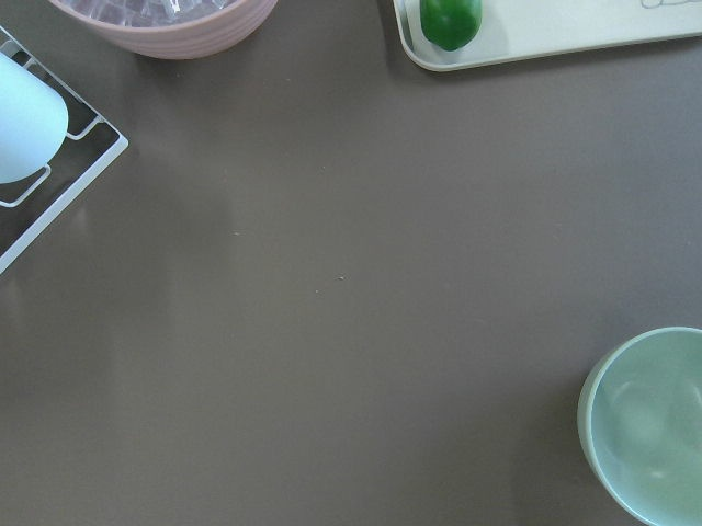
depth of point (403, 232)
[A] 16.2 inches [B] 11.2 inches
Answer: A
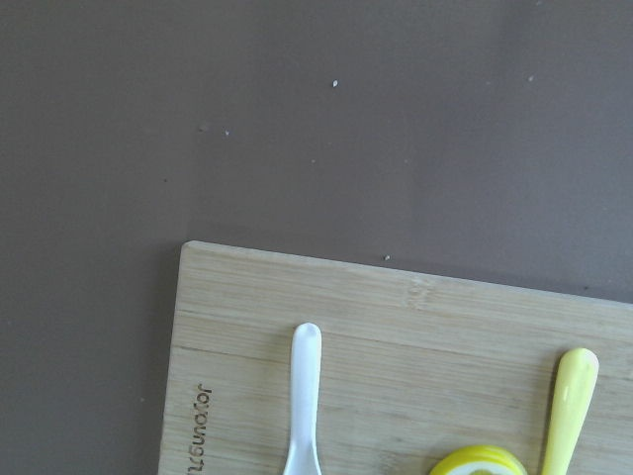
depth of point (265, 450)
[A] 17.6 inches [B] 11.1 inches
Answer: B
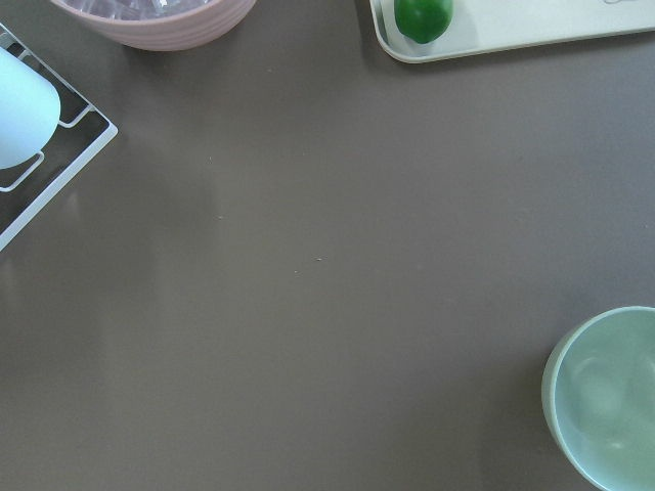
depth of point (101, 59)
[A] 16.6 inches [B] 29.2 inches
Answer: A
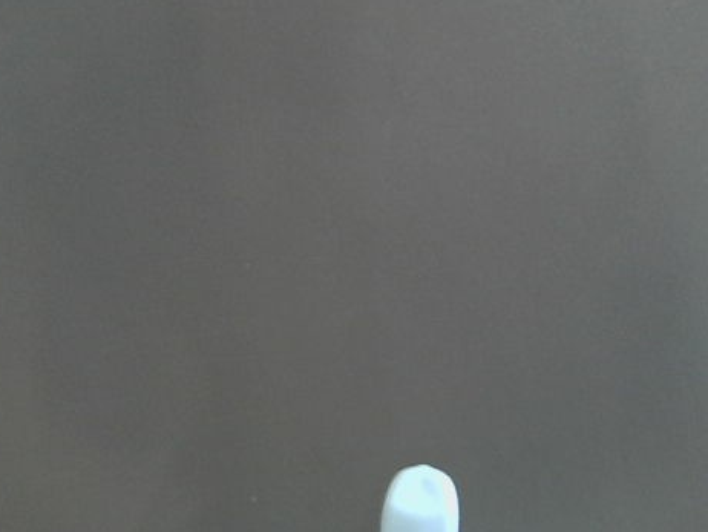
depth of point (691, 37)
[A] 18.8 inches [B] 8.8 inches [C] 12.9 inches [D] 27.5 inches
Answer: B
